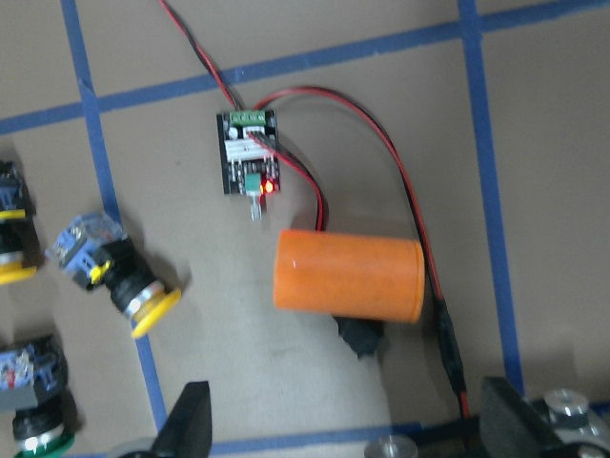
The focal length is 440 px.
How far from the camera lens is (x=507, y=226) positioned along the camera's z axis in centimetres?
26.9

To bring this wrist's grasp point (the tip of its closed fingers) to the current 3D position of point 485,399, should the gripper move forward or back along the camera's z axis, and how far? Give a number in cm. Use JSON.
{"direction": "back", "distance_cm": 2.0}

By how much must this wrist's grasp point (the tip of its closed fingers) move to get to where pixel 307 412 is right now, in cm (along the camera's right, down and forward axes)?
(-1.3, 6.6, 13.9)

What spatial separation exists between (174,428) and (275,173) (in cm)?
18.4

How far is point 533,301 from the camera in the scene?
0.273m

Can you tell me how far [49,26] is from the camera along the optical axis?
282mm

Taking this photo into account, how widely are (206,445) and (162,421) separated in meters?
0.199

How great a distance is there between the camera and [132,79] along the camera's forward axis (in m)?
0.281

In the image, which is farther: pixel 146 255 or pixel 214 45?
pixel 146 255

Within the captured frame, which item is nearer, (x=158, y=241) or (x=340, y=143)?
(x=340, y=143)

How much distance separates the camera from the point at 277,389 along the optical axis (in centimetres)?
30.0

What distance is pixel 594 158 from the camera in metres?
0.258

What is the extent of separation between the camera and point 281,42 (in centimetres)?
26.7

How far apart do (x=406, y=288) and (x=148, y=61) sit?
0.210 metres

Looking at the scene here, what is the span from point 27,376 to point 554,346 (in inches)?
13.28

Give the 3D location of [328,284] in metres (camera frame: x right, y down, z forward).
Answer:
(0.011, 0.029, 0.240)

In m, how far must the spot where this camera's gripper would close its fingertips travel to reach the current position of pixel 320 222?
0.132

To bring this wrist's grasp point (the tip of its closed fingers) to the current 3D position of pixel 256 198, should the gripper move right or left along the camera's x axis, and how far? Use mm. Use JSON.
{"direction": "left", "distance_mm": 44}

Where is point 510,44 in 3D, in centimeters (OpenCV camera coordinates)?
(11.7, -10.7, 25.4)

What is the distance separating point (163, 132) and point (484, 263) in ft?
0.717

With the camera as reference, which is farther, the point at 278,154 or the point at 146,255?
the point at 146,255

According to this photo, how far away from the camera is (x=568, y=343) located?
274 mm

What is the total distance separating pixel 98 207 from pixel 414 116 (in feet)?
0.697

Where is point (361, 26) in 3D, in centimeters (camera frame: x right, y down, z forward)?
(3.2, -12.1, 26.1)

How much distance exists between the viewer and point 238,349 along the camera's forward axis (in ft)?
0.981
